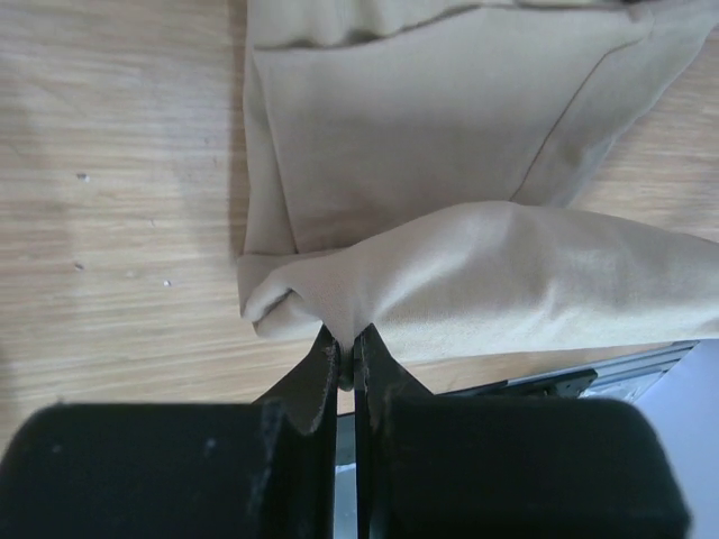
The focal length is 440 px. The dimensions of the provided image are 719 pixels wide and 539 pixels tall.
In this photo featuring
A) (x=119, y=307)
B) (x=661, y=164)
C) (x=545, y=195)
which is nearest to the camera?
(x=119, y=307)

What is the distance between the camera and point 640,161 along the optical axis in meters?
0.325

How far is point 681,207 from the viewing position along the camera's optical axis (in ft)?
1.273

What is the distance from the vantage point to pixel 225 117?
0.667 ft

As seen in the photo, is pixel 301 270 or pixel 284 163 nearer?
pixel 301 270

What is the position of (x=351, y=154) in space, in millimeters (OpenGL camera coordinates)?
(-5, 62, -233)

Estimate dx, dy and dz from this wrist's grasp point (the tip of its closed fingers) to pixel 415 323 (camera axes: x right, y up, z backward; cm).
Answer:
(2.3, 0.0, -0.8)

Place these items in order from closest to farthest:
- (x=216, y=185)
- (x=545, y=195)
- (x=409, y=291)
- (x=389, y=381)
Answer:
(x=389, y=381), (x=409, y=291), (x=216, y=185), (x=545, y=195)

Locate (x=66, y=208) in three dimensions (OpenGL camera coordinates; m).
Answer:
(-0.139, 0.030, -0.207)

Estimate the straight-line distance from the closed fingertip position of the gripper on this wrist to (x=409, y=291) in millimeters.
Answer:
25

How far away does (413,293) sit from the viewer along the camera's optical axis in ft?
0.518

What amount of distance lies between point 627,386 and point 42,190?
776 millimetres

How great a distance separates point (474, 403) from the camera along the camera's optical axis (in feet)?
0.112

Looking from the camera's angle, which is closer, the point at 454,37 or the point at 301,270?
the point at 301,270

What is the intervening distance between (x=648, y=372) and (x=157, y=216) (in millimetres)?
735

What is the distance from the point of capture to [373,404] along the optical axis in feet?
0.251

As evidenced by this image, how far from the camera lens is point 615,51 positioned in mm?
237

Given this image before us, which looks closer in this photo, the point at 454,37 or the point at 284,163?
the point at 454,37

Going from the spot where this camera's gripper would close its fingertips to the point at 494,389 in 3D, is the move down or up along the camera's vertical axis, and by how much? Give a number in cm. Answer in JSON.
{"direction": "down", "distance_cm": 12.1}

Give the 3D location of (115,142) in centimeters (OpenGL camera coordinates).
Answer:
(-10.9, 5.8, -19.4)

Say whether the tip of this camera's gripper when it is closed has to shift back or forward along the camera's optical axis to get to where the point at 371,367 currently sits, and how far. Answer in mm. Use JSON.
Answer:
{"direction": "back", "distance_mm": 51}

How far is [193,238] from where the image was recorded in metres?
0.242

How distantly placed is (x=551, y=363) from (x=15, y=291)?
0.518 m

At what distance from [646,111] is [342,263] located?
0.858 feet

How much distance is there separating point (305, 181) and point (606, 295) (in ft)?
0.510

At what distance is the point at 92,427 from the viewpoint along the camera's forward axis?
0.106 ft

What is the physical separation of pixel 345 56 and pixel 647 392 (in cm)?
79.4
